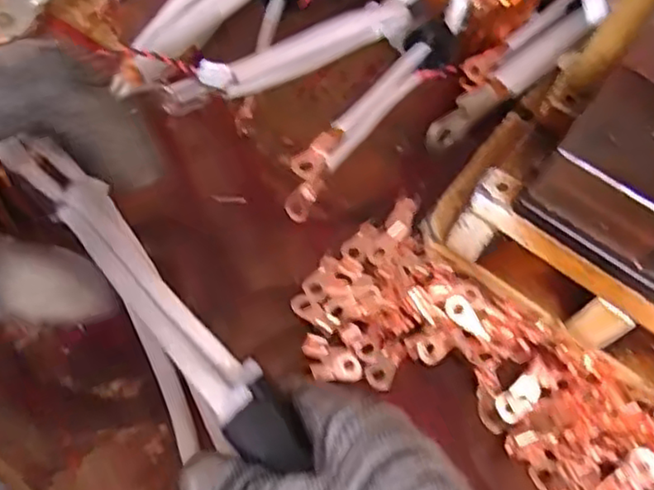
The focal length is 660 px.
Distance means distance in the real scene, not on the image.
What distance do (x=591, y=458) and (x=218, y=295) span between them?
0.178m

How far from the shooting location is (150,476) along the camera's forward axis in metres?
0.271

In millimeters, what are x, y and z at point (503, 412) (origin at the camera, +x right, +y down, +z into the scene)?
(78, 74, 304)

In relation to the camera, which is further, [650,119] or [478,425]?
[478,425]

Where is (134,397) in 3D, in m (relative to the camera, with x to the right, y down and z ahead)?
(-0.084, 0.066, 0.283)

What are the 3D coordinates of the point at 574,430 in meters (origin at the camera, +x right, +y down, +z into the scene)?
(0.107, 0.081, 0.302)

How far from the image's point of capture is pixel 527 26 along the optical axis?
0.381 meters

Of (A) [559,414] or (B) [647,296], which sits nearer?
(B) [647,296]

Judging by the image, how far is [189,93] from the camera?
0.307 metres

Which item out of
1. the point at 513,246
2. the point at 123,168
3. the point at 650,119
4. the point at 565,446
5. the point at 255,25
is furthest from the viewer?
the point at 255,25

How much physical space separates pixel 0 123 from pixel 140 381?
142mm

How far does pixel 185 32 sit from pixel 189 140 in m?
0.066

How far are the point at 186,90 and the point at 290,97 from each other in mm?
82

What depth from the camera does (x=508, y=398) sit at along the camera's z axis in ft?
1.005

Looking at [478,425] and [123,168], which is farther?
[478,425]

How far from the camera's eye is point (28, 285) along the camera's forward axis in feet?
0.561

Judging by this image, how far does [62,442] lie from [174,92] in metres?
0.162

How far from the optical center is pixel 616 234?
259 millimetres

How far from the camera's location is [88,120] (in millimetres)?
190

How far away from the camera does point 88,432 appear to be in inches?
10.70

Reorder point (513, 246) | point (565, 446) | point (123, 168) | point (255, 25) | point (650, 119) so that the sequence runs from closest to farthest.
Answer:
point (123, 168)
point (650, 119)
point (565, 446)
point (513, 246)
point (255, 25)

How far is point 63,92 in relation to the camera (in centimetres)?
17.8

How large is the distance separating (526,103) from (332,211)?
0.438ft
